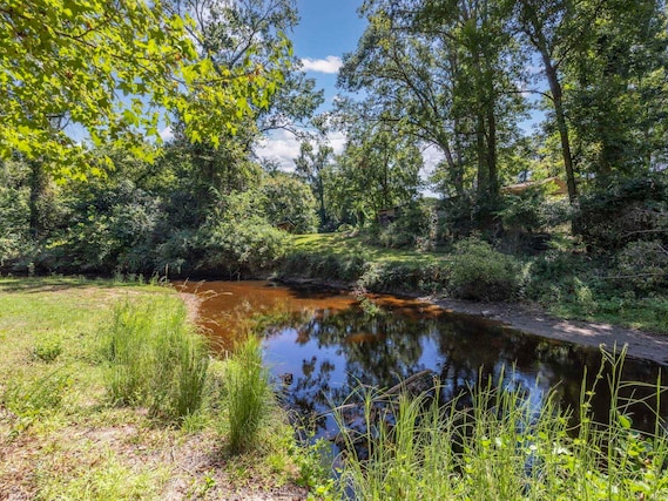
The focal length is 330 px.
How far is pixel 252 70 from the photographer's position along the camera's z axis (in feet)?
8.92

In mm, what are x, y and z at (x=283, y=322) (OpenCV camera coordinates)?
(-1338, 1916, 8817)

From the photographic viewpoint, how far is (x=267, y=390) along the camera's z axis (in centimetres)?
309

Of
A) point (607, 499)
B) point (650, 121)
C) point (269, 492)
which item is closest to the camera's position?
point (607, 499)

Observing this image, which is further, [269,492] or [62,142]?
[62,142]

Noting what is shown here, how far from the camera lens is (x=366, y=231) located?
59.5 ft

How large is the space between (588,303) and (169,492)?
9076 mm

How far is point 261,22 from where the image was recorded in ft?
57.1

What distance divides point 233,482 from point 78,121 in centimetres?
328

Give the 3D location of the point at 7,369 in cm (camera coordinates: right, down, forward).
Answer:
(-360, 131, 372)

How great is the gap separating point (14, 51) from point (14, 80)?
117cm

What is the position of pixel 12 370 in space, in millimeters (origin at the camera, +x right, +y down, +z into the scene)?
(-3528, 1314, 3698)

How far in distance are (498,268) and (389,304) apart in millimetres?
3349

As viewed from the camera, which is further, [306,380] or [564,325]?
[564,325]

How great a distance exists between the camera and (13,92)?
2.78 m

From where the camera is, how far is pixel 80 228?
52.0 feet

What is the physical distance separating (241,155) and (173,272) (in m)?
6.87

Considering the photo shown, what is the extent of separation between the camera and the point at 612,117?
10359mm

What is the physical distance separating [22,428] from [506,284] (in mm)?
9998

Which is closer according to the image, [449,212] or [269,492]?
[269,492]

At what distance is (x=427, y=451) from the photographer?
5.91ft

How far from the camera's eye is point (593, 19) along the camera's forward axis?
10.3m

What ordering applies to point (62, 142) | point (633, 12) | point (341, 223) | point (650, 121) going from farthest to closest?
point (341, 223)
point (650, 121)
point (633, 12)
point (62, 142)
